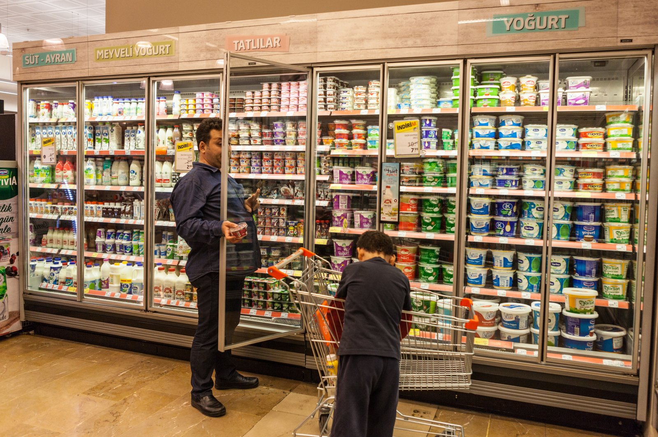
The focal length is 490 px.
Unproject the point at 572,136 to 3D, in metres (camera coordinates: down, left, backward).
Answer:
(-0.56, -1.68, -3.38)

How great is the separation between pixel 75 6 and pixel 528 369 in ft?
30.4

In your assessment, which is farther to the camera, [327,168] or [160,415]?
[327,168]

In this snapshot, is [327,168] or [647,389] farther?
[327,168]

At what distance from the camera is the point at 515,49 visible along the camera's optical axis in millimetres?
3268

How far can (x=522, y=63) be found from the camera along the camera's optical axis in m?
3.42

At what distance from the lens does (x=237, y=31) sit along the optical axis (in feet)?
13.1

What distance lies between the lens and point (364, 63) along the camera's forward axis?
3.68m

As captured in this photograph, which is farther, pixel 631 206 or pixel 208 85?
pixel 208 85

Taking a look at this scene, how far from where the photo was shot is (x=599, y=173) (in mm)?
3395

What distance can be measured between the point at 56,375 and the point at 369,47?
11.6 feet

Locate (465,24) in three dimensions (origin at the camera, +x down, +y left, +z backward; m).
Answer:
(-1.33, -0.94, -3.37)

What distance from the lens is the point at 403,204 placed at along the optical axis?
378 cm

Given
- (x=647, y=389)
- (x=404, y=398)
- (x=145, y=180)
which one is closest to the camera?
(x=647, y=389)

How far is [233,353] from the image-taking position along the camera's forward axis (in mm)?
4113

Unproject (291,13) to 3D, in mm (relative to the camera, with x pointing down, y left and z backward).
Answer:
(-1820, 335, -4367)

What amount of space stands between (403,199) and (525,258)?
0.98 meters

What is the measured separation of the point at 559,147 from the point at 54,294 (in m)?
4.69

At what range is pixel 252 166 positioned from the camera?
409cm

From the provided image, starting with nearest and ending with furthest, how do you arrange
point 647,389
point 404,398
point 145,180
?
point 647,389, point 404,398, point 145,180

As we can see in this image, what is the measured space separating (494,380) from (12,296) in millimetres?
4468

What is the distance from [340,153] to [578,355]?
2.20 meters

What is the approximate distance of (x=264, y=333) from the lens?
12.1 feet
